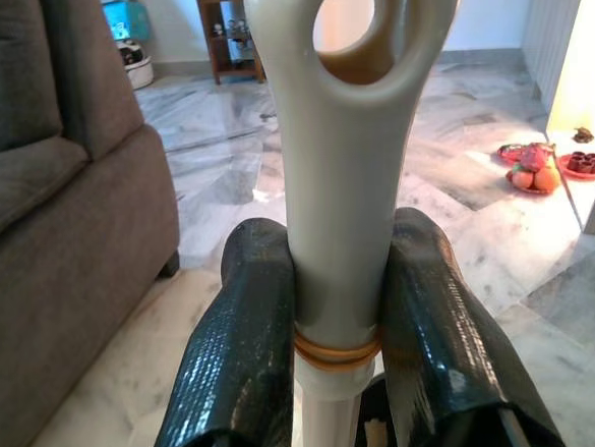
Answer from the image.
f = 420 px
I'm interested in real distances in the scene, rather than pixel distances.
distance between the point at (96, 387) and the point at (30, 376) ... 23 cm.
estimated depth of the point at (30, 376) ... 80 cm.
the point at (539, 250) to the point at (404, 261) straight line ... 129 cm.
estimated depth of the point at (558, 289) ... 106 cm.
